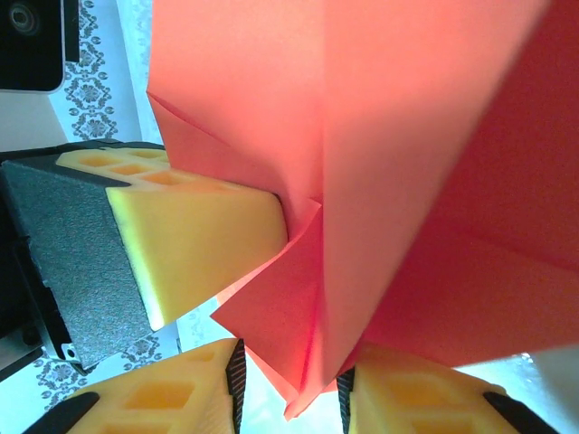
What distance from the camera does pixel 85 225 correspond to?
0.272 feet

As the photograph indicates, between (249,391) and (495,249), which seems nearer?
(495,249)

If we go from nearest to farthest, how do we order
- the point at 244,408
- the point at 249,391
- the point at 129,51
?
the point at 249,391 < the point at 244,408 < the point at 129,51

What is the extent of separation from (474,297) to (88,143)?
0.127 metres

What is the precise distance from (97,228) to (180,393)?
0.041m

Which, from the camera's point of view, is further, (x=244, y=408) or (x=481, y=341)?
(x=244, y=408)

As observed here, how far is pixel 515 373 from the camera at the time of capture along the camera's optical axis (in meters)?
0.086

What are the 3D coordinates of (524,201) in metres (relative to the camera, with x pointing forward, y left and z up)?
(0.072, -0.048, 0.004)

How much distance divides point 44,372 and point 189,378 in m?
0.707

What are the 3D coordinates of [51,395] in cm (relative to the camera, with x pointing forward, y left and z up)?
(61.1, 41.4, -30.4)

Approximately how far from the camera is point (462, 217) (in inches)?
3.16

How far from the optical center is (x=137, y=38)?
0.473 meters

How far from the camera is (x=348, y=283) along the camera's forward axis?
7.4 centimetres

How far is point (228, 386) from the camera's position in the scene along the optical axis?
80 mm

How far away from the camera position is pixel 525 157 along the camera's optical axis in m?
0.069

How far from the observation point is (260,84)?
80 mm

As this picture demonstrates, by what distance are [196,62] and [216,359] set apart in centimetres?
7.0
